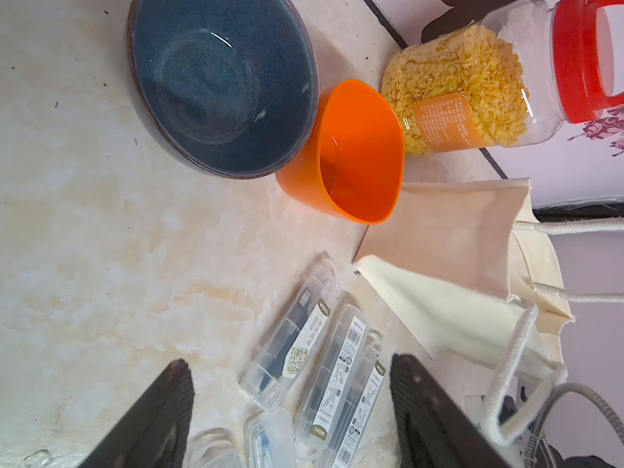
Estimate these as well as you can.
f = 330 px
- the blue bowl seen at [221, 54] vertical offset from gripper line, end-effector frame: up by 0.063 metres
- measured fingertip distance to the orange cup seen at [341, 176]: 0.276 metres
- TCP lateral offset to the blue bowl seen at [221, 54]: left by 0.055 metres
